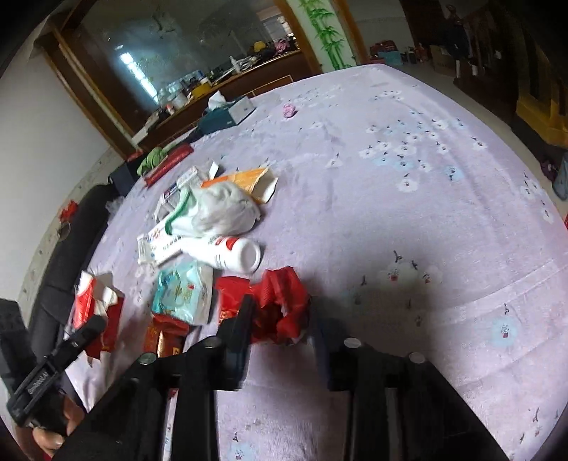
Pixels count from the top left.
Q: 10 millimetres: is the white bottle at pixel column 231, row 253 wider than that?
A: Yes.
